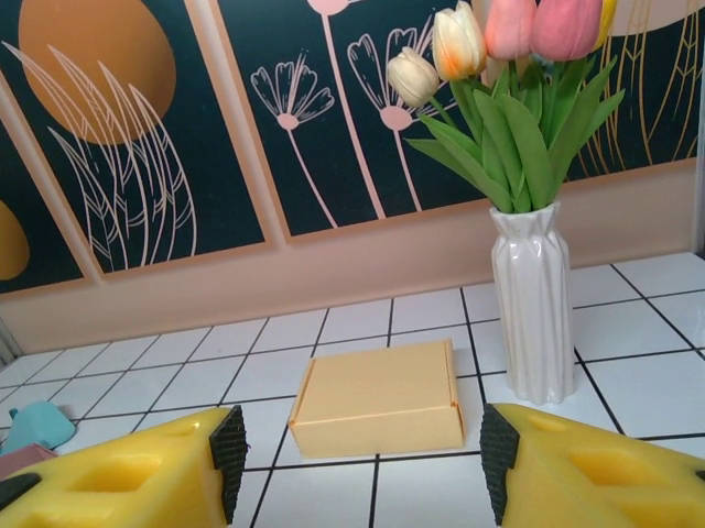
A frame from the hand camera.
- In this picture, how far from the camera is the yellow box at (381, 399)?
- Maybe 15.3 inches.
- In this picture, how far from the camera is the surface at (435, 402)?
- Maybe 14.5 inches.
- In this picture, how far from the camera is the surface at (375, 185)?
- Maybe 24.6 inches.
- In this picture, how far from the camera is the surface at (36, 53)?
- Maybe 24.0 inches.
